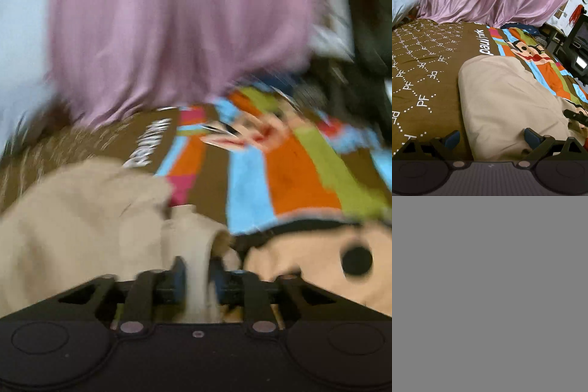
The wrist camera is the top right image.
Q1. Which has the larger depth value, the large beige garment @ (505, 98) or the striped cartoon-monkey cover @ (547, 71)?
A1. the striped cartoon-monkey cover

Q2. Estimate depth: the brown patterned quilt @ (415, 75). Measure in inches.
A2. 10.4 in

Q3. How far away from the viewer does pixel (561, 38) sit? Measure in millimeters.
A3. 955 mm

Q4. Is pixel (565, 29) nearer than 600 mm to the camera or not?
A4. nope

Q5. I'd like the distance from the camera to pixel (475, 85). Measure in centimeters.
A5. 20.7 cm

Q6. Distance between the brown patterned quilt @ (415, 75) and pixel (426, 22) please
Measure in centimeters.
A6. 62.7 cm

